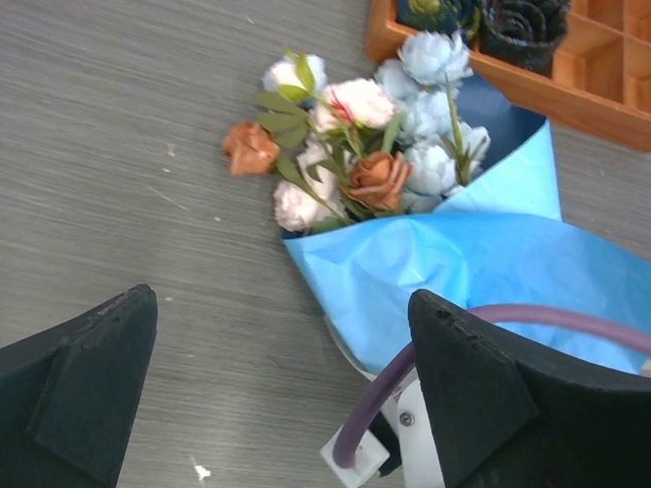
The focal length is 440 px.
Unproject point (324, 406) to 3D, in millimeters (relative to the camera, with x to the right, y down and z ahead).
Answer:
(-1, 128, 346)

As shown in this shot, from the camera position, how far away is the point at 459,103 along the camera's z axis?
413 millimetres

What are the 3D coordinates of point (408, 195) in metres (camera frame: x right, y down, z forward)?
(0.064, -0.038, 0.353)

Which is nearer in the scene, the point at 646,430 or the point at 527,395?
the point at 646,430

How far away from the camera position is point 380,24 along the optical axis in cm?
39.1

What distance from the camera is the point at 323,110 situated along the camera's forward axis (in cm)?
34.4

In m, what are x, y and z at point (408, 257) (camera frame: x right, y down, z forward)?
(0.059, 0.010, 0.324)

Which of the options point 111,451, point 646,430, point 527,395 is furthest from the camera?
point 111,451

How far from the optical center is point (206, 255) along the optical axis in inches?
13.35

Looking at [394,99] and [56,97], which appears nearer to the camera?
[56,97]

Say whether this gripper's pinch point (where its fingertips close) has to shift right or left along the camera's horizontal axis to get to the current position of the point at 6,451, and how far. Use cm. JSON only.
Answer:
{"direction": "left", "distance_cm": 3.6}

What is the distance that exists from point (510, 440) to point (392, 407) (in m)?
0.102

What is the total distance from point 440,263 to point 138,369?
0.249m

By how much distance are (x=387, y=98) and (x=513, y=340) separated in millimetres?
284

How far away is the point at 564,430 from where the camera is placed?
6.9 centimetres

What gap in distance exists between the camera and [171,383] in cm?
31.3

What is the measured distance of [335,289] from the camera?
0.327 meters

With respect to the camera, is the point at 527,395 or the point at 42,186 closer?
the point at 527,395

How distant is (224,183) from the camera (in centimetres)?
35.4

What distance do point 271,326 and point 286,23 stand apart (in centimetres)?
27.4

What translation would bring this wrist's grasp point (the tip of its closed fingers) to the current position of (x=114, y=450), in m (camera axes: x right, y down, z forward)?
(-0.039, 0.035, -0.040)

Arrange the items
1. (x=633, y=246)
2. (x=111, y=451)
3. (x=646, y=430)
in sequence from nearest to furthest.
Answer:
(x=646, y=430) → (x=111, y=451) → (x=633, y=246)

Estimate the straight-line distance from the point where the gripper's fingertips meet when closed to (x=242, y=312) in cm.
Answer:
20.0

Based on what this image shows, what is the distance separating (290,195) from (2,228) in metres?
0.211

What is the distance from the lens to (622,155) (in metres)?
0.501

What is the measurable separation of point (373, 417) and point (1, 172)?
1.023ft

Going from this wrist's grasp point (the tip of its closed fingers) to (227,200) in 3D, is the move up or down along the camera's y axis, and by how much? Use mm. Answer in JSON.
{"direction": "up", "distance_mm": 54}
